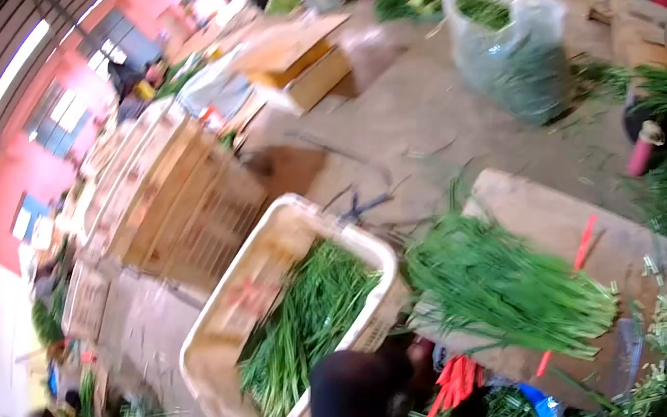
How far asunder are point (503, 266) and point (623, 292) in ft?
1.01

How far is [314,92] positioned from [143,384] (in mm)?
2095

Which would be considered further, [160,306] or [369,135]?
[160,306]

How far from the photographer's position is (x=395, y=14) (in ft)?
6.51

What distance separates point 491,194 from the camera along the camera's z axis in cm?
63.9

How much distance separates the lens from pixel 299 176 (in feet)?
4.81

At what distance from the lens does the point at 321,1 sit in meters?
2.73

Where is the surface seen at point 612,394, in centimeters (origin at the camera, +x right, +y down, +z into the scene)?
(54.0, 35.0, 29.1)

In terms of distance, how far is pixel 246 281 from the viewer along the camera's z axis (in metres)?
0.92

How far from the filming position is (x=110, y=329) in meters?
1.73

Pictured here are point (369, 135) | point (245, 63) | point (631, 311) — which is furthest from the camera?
point (245, 63)

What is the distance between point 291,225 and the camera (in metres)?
0.94

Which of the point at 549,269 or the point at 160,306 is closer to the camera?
the point at 549,269

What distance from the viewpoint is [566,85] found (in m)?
0.85

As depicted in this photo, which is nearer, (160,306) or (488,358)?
(488,358)

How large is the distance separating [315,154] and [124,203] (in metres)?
0.96

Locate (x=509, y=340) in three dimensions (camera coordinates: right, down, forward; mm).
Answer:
(341, 252, 462)

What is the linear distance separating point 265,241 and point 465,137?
0.90m

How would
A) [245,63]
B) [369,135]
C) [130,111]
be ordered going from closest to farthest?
[369,135] → [245,63] → [130,111]

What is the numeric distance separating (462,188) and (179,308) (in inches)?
64.82

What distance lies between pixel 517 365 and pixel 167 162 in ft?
4.30

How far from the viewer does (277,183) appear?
1519 millimetres

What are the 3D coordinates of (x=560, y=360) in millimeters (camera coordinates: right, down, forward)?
(434, 286, 391)
